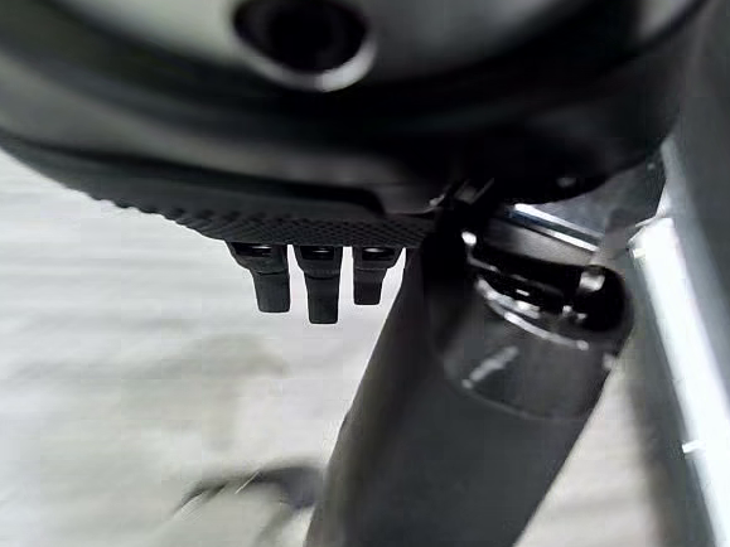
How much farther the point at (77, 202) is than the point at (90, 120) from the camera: 58 centimetres.
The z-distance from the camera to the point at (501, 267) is 8 centimetres.
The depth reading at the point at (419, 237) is 9 centimetres.
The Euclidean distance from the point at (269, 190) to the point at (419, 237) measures 3 centimetres.
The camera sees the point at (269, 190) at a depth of 7 centimetres.
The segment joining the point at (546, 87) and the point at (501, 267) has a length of 3 centimetres.
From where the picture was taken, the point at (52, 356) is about 57 centimetres away.
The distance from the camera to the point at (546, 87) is 5 centimetres.
